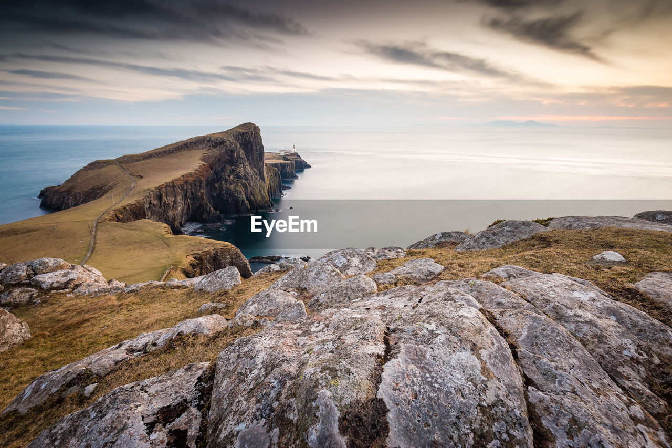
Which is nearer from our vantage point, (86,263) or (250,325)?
(250,325)

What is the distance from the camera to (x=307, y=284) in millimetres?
21625

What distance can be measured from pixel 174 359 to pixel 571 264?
77.4ft

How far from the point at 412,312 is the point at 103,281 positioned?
43758mm

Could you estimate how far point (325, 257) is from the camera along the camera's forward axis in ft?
87.2

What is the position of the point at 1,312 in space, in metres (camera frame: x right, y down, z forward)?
(-26.32, 6.99, 20.30)

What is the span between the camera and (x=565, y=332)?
8789mm

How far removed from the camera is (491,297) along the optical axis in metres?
11.8

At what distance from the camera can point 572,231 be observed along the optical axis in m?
24.6

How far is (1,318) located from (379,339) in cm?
2974

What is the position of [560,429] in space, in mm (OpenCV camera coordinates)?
(5423, 4961, 6211)

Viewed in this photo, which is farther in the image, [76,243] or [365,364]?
[76,243]

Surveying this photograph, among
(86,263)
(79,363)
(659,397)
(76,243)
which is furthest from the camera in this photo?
(76,243)

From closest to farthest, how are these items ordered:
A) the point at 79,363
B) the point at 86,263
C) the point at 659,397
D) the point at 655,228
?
1. the point at 659,397
2. the point at 79,363
3. the point at 655,228
4. the point at 86,263

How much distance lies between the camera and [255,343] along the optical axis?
9.47 meters

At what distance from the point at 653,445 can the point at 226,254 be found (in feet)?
229

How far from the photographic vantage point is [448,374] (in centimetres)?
713

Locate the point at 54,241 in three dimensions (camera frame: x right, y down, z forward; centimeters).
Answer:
(-7133, 452, 6525)

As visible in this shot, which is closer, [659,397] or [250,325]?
[659,397]

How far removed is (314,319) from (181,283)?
27.0 m

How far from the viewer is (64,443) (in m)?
7.12

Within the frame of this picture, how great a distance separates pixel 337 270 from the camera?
23094 millimetres

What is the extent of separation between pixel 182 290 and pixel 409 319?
28.9 meters
